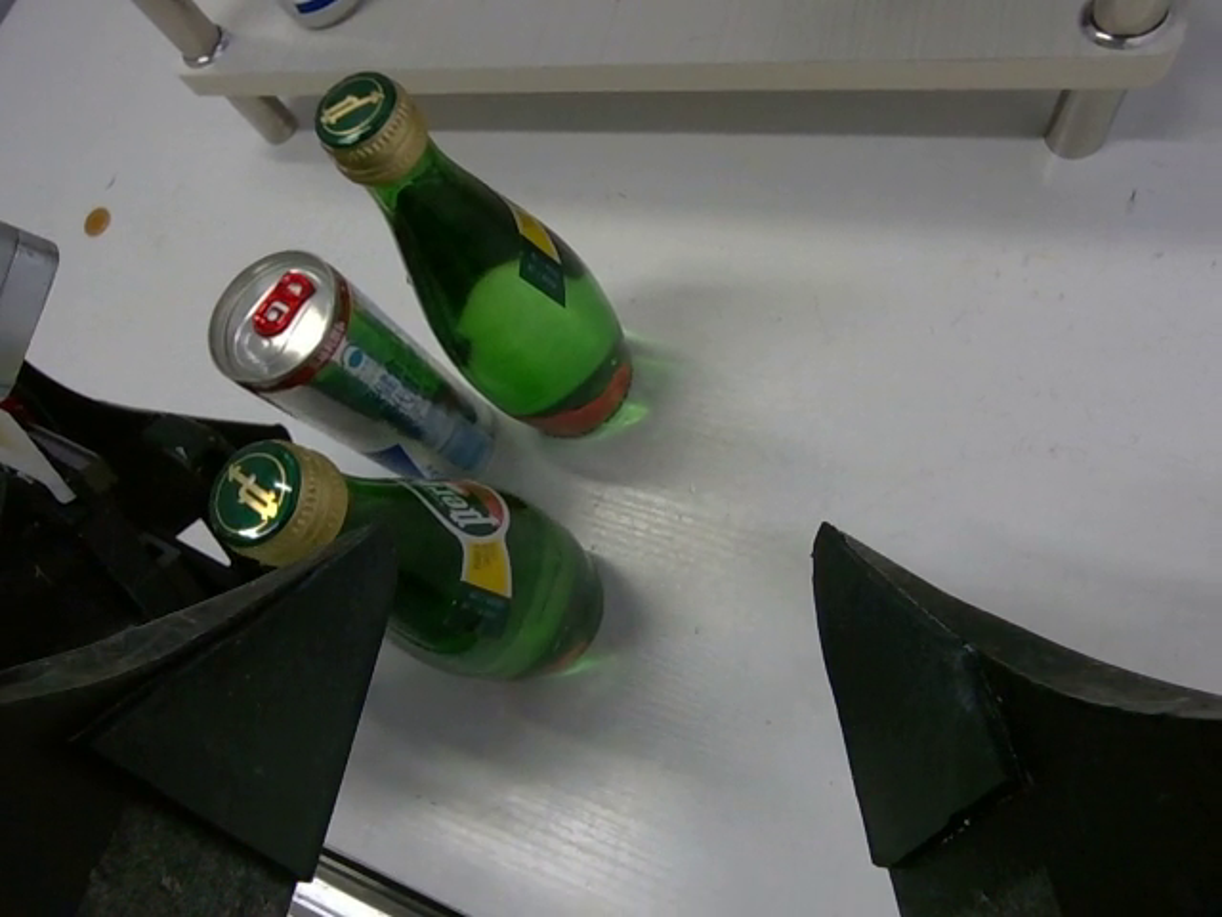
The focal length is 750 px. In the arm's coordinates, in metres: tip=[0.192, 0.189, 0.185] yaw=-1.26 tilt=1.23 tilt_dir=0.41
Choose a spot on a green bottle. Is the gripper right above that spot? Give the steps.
Green bottle: pixel (524, 319)
Where the gripper would land: (739, 636)
Offset right in the image ≈ -0.054 m
Offset up in the image ≈ 0.099 m
Image right, in the arm's axes = (cos(yaw), sin(yaw)) = (cos(-1.26), sin(-1.26)) = (0.306, -0.952)
Image up, in the arm's axes = (-sin(yaw), cos(yaw)) = (0.952, 0.306)
Move = offset right * image right + offset up * image up = -0.054 * (0.306, -0.952) + 0.099 * (0.952, 0.306) = (0.078, 0.082) m
Target = tip + move = (0.192, 0.189) + (0.078, 0.082) = (0.270, 0.271) m
Distance to move = sqrt(0.078^2 + 0.082^2) = 0.113 m
Lined up (within 0.02 m)? 0.113 >= 0.02, so no
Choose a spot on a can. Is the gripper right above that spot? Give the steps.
Can: pixel (298, 335)
Where the gripper would land: (739, 636)
Offset right in the image ≈ -0.122 m
Offset up in the image ≈ 0.088 m
Image right, in the arm's axes = (cos(yaw), sin(yaw)) = (cos(-1.26), sin(-1.26)) = (0.306, -0.952)
Image up, in the arm's axes = (-sin(yaw), cos(yaw)) = (0.952, 0.306)
Move = offset right * image right + offset up * image up = -0.122 * (0.306, -0.952) + 0.088 * (0.952, 0.306) = (0.046, 0.143) m
Target = tip + move = (0.192, 0.189) + (0.046, 0.143) = (0.238, 0.332) m
Distance to move = sqrt(0.046^2 + 0.143^2) = 0.150 m
Lined up (within 0.02 m)? 0.150 >= 0.02, so no
